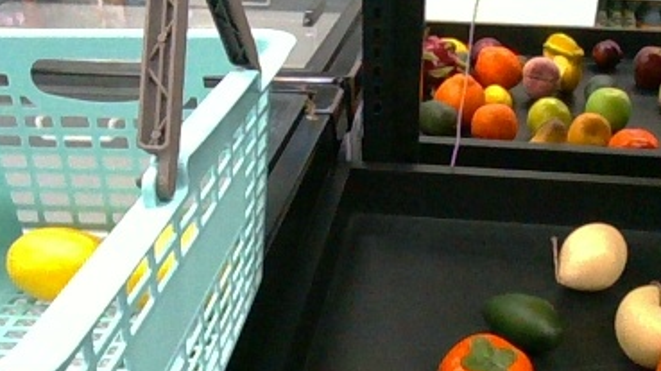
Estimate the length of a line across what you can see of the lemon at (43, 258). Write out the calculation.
Actual size: about 5.8 cm
Edges: (19, 289), (68, 228)
Size in pixels = sqrt((68 - 19)^2 + (289 - 228)^2) = 78 px
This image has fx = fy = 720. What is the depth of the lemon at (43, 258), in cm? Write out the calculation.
Depth = focal length * actual size / size in pixels = 720 * 5.8 / 78 = 53.5 cm
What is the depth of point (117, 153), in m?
0.53
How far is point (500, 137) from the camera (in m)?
1.17
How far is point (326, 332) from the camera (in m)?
0.78
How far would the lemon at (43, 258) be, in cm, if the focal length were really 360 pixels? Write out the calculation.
Depth = focal length * actual size / size in pixels = 360 * 5.8 / 78 = 26.8 cm
